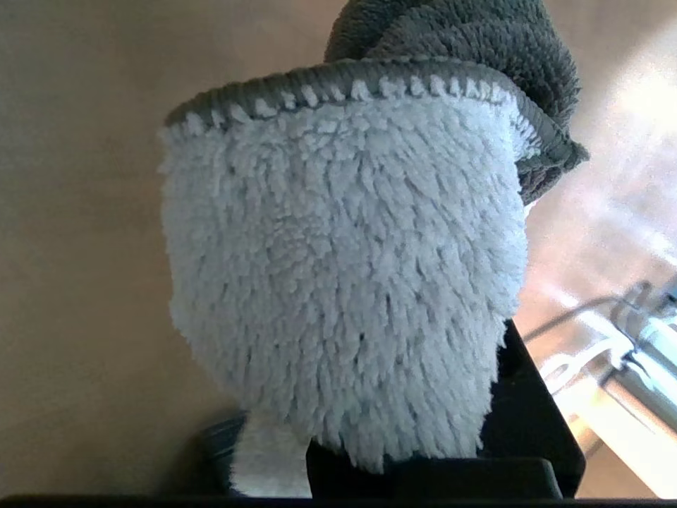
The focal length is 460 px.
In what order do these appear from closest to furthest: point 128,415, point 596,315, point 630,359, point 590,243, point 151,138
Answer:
point 151,138, point 128,415, point 590,243, point 596,315, point 630,359

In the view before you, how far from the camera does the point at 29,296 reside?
254 mm

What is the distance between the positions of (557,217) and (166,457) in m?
0.488

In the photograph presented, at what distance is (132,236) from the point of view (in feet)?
0.867

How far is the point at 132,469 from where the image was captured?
37.5cm

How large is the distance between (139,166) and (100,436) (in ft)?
0.682

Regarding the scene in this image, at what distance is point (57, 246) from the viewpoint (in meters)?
0.247

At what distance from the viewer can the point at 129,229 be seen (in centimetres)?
26.1

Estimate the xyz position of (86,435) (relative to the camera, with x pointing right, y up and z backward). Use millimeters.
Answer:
(-173, -126, -330)

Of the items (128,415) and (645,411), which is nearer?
(128,415)

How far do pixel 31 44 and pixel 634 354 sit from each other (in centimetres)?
144.6

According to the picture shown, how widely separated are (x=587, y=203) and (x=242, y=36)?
0.494 metres

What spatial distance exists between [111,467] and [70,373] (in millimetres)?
112

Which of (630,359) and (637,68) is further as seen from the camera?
(630,359)

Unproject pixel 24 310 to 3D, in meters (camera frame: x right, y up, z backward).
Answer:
(-0.165, -0.030, -0.257)

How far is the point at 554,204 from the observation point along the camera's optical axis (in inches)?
20.82

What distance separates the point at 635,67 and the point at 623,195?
0.221 meters

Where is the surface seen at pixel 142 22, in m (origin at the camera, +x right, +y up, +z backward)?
(-0.086, 0.102, -0.211)

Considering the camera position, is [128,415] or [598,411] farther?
[598,411]

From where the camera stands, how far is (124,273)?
274 millimetres

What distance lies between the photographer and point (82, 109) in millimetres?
219

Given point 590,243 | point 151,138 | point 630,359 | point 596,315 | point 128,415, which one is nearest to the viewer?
point 151,138

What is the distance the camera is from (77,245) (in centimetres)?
25.2
